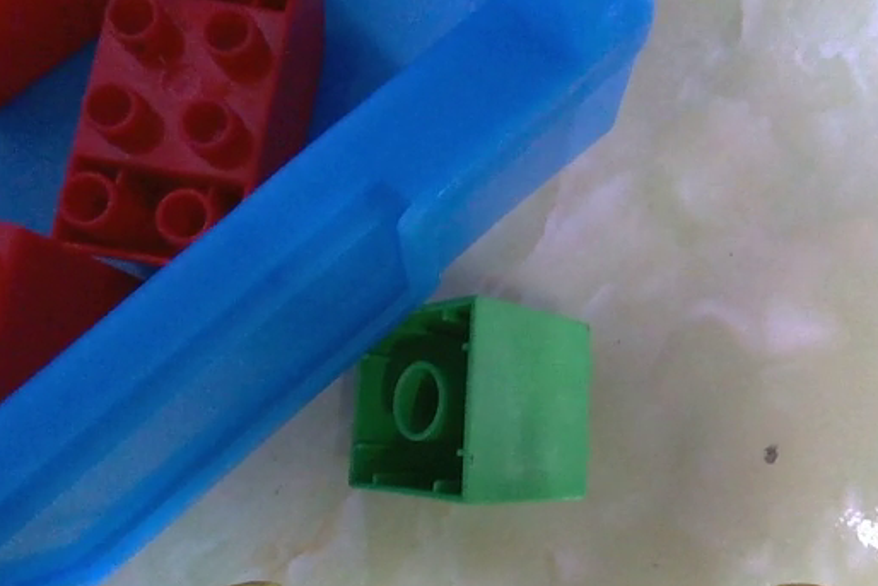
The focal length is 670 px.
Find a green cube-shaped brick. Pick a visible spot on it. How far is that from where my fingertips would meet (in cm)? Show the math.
Where the fingertips would meet: pixel (525, 575), depth ≈ 9.5 cm
Green cube-shaped brick: pixel (474, 392), depth ≈ 10.5 cm
Forward = object depth − fingertip depth = 10.5 − 9.5 = 1.0 cm
Right of the fingertips ≈ -0.8 cm
Down from the fingertips ≈ -2.6 cm
Straight-line distance = √(forward² + right² + down²) = √(1.0² + (-0.8)² + (-2.6)²) = 2.9 cm
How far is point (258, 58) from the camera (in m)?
0.114
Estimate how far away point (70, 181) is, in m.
0.110
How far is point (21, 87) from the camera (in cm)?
13.2
